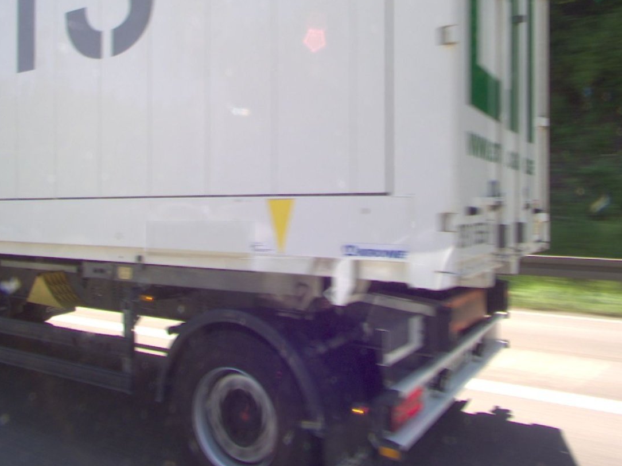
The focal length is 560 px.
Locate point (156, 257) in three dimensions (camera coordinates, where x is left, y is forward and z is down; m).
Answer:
(0.84, 3.05, 0.12)

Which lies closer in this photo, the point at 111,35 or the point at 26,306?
the point at 111,35

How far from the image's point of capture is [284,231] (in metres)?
2.56

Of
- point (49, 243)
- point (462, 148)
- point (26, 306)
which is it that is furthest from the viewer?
point (26, 306)

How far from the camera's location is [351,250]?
2.39 metres

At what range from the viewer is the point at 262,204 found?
2.62 metres

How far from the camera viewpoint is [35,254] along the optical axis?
11.7ft

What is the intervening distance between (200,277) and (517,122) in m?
1.68

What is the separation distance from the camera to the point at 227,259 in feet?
9.10

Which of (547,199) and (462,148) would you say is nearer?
(547,199)

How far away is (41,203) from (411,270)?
2.42 m

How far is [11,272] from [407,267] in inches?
138

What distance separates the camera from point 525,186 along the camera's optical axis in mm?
2052

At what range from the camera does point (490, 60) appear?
2.10m

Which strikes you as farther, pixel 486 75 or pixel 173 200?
pixel 173 200

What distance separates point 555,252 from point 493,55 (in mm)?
729

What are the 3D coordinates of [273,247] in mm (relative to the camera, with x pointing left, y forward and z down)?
(172, 2588, 64)

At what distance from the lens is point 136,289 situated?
3878mm

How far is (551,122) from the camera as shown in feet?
6.57

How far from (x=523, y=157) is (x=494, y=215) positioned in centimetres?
23

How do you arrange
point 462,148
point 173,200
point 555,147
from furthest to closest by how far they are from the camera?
point 173,200, point 462,148, point 555,147

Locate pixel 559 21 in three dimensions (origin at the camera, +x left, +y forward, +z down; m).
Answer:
(-0.87, 1.97, -0.72)

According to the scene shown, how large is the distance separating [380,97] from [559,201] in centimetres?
79
